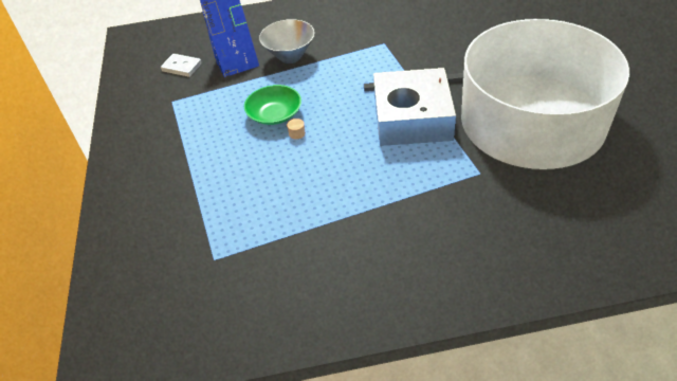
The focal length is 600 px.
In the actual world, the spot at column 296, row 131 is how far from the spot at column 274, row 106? 9.8 cm
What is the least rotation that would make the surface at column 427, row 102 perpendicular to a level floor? 88°
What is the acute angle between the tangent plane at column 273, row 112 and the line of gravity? 90°
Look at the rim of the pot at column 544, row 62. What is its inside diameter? 23.7 cm
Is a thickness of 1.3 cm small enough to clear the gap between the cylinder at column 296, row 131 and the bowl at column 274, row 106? No
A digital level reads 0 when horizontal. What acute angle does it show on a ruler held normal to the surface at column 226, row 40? 23°
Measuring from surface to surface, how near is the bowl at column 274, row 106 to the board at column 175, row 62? 16.5 cm
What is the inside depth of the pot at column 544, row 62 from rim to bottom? 11.1 cm
